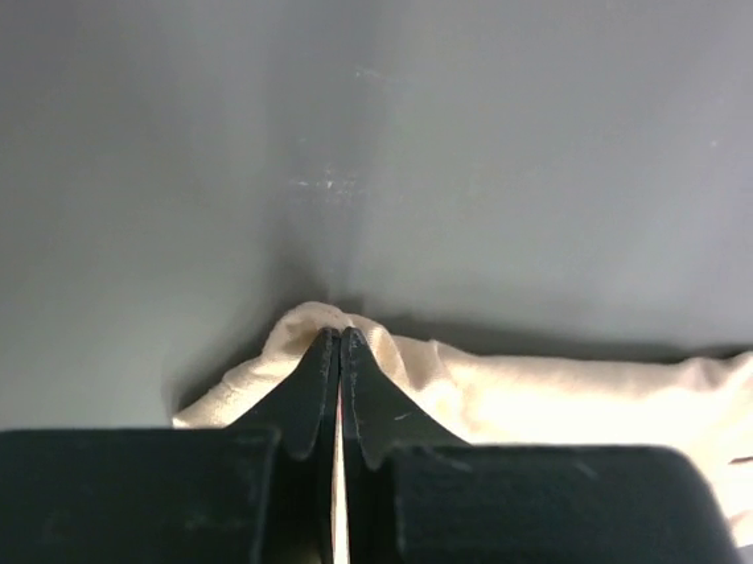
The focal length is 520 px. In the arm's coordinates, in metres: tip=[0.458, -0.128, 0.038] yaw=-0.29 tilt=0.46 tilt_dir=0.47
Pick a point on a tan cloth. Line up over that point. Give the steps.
Tan cloth: pixel (692, 404)
Where the gripper would land: (326, 313)
Offset right in the image ≈ 0.179 m
Offset up in the image ≈ -0.092 m
Image right, in the arm's axes = (cos(yaw), sin(yaw)) = (cos(-0.29), sin(-0.29)) = (0.958, -0.286)
Image up, in the arm's axes = (-sin(yaw), cos(yaw)) = (0.286, 0.958)
Move = offset right · image right + offset up · image up = 0.179 · (0.958, -0.286) + (-0.092) · (0.286, 0.958) = (0.145, -0.139) m
Goal = tip + move = (0.458, -0.128) + (0.145, -0.139) = (0.603, -0.267) m
Distance to move = √(0.145² + (-0.139)²) = 0.201 m
Lined up before the move (within 0.02 m)? 0.201 ≥ 0.02, so no
